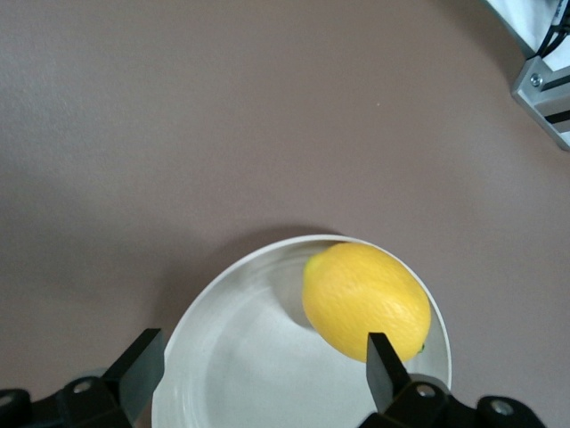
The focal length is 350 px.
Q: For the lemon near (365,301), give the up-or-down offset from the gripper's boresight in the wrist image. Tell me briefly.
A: Just 0.7 inches up.
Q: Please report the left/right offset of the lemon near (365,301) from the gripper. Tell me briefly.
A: Something like 2.0 inches right.
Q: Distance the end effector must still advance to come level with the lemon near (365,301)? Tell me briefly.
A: 0.7 inches along the approach axis.
